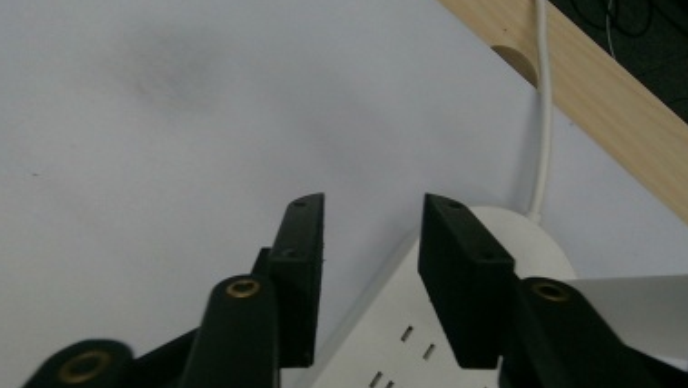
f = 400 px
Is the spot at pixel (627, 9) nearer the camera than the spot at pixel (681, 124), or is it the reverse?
the spot at pixel (681, 124)
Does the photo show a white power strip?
yes
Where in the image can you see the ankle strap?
not in view
